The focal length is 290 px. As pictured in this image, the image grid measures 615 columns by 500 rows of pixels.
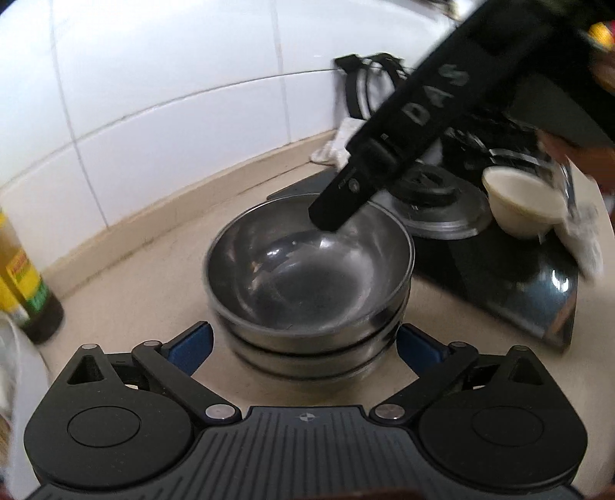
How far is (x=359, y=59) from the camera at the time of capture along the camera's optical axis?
42.8cm

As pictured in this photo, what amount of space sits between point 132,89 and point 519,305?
481 millimetres

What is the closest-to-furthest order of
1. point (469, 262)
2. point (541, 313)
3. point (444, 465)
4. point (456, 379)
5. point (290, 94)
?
1. point (444, 465)
2. point (456, 379)
3. point (541, 313)
4. point (469, 262)
5. point (290, 94)

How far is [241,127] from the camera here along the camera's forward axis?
0.402 m

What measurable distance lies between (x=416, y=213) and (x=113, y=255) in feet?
1.273

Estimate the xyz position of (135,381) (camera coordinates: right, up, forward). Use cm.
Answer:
(-6.1, -4.3, 8.2)

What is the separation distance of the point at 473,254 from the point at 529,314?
0.295 feet

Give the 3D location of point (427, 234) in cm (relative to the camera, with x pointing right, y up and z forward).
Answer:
(13.1, 2.8, 29.4)

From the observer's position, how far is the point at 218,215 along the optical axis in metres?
0.387

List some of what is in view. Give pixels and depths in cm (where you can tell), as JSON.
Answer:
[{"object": "small white bowl", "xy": [523, 200]}, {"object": "black glass stove", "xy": [500, 277]}, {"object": "steel pot lid", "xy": [442, 208], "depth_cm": 32.0}]

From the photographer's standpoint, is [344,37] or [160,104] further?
[344,37]

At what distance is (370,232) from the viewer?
0.603ft

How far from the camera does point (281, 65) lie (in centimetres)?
39.4

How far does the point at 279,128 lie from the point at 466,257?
1.179 ft

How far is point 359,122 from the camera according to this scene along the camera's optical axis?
0.481 m

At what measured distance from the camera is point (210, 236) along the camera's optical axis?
345 millimetres

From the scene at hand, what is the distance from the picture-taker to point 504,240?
27.7 cm

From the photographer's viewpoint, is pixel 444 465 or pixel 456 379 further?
pixel 456 379
